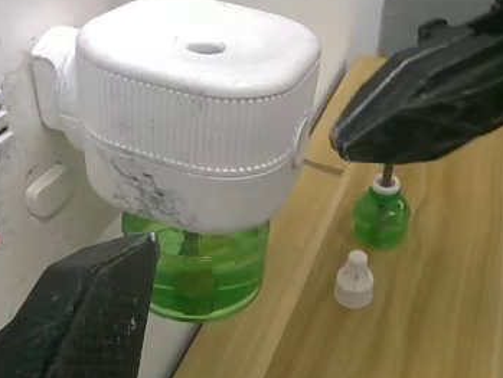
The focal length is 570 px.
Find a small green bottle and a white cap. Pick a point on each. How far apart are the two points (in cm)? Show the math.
Small green bottle: at (384, 214), depth ≈ 42.0 cm
White cap: at (352, 277), depth ≈ 38.1 cm
Gap in the image plane ≈ 5.0 cm
Depth gap = 42.0 - 38.1 = 3.9 cm
Straight-line distance = √(gap in the image plane² + depth gap²) = √(5.0² + 3.9²) = 6.3 cm
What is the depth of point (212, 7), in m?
0.149
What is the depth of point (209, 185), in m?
0.127
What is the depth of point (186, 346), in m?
0.377
